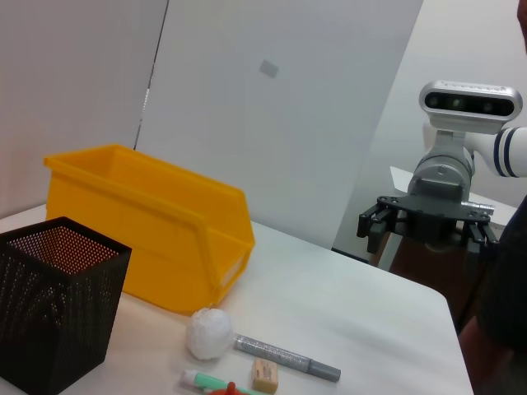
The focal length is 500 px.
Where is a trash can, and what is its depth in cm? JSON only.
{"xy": [149, 222], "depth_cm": 51.0}
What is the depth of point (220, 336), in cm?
46.8
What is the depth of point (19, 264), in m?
0.357
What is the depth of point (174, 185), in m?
0.642
